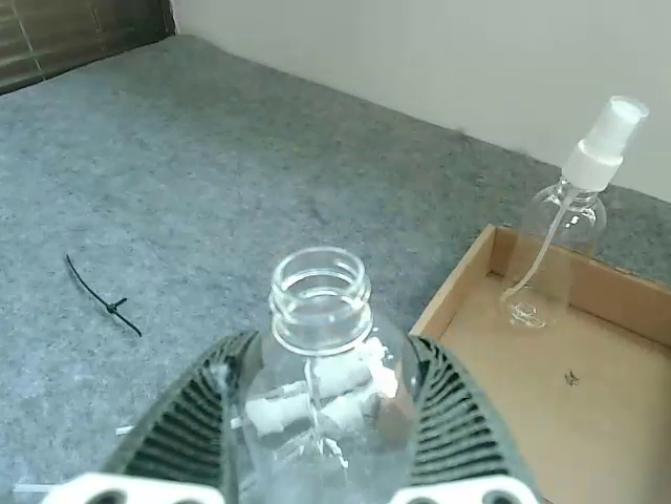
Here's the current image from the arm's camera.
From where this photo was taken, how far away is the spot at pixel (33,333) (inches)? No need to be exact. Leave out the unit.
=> 12
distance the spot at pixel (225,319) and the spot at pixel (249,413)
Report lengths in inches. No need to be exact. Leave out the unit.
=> 8
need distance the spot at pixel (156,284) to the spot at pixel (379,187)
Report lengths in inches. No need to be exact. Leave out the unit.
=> 8
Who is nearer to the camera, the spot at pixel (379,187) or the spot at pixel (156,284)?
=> spot at pixel (156,284)
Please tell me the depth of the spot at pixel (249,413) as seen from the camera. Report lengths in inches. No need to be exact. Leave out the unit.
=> 4
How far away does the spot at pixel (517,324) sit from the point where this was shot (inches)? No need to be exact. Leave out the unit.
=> 12
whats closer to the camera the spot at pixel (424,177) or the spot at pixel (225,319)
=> spot at pixel (225,319)
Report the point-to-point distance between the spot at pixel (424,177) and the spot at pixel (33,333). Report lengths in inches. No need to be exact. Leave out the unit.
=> 13
